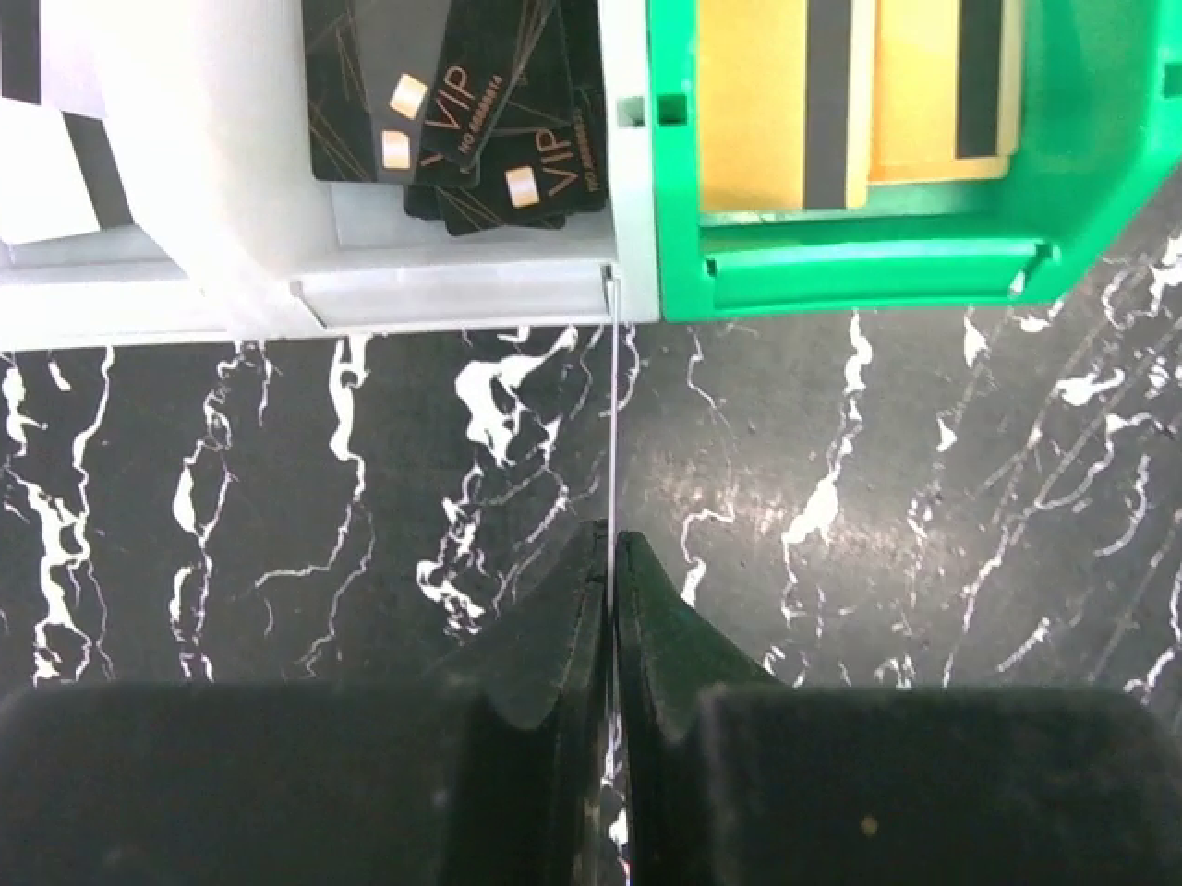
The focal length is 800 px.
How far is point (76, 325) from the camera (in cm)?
24.9
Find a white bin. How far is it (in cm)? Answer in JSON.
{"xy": [270, 253], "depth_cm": 23.1}
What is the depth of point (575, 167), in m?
0.25
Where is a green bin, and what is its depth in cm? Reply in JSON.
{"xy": [998, 240], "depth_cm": 22.0}
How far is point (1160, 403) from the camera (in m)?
0.27
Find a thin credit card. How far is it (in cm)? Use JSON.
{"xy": [950, 41], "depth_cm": 22.8}
